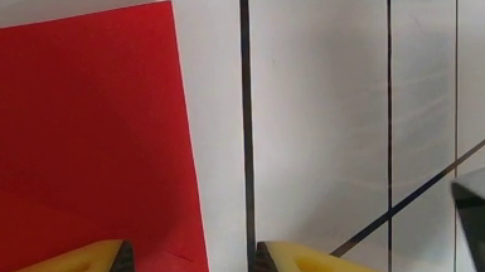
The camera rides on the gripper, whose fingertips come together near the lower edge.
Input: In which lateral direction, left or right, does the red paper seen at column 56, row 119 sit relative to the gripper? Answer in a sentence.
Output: With the gripper as reference, the red paper seen at column 56, row 119 sits to the left.
